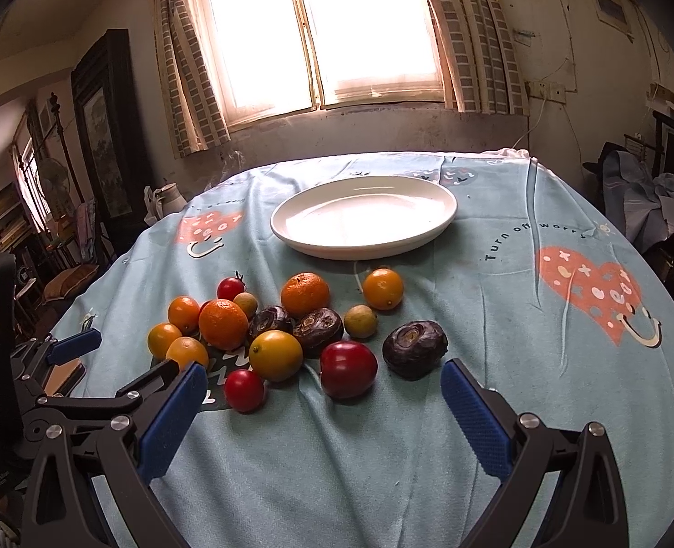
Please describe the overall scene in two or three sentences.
A table covered with a light blue, patterned cloth stands in front of a bright, curtained window. A group of round red, orange, yellow and dark purple produce items lies on the cloth, with a white dish behind them. Dark gripper parts with blue pads are visible at the lower left and right, and household furnishings appear in the background.
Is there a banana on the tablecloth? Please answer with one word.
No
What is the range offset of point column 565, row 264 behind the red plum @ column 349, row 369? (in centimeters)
Roughly 5.7 cm.
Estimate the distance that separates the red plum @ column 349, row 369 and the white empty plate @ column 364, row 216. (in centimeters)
Roughly 27.3 cm.
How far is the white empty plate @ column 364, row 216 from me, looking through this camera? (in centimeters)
Roughly 39.9 cm.
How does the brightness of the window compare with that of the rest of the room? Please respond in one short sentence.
The window is overexposed and much brighter than the dimmer room around it.
